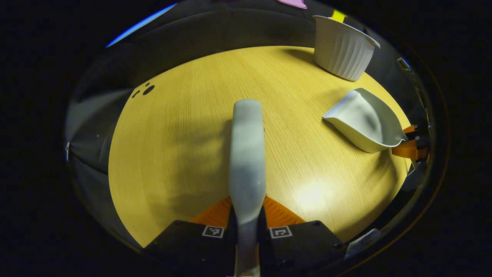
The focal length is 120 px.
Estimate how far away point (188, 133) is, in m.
0.187
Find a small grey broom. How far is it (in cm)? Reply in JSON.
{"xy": [247, 154], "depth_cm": 11.5}
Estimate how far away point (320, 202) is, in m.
0.125
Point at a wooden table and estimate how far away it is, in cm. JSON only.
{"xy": [173, 135], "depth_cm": 18.8}
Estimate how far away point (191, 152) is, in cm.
17.1
